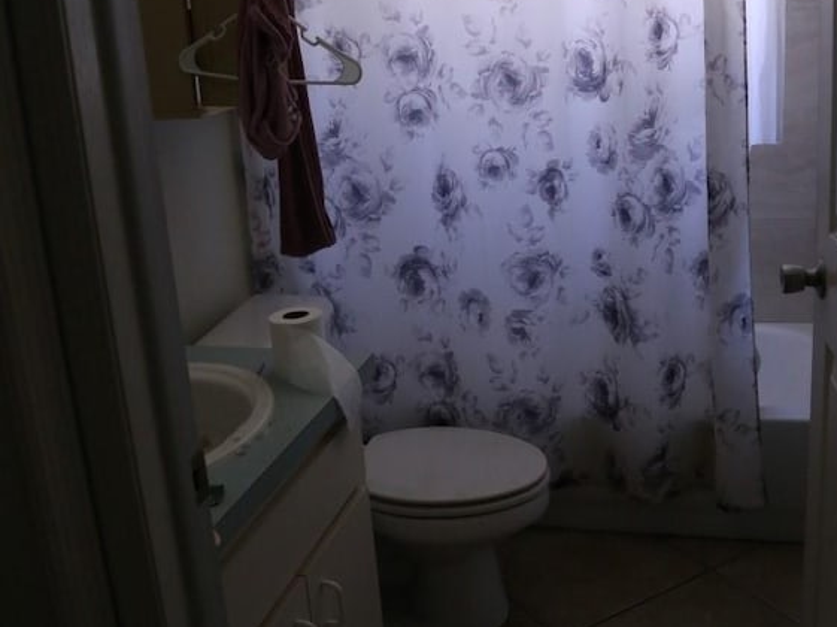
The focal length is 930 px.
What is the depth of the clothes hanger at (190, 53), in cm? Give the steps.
Endpoints: (178, 57), (363, 67)
True size ~ 34.5 cm
Size in pixels = sqrt((363 - 178)**2 + (67 - 57)**2) = 185 px
Distance from the camera = focal length * true size / size in pixels = 930 * 34.5 / 185 = 173.4 cm
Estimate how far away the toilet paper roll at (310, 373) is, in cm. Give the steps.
Endpoints: (288, 306), (359, 434)
True size ~ 25.2 cm
Size in pixels = sqrt((359 - 288)**2 + (434 - 306)**2) = 146 px
Distance from the camera = focal length * true size / size in pixels = 930 * 25.2 / 146 = 160.5 cm
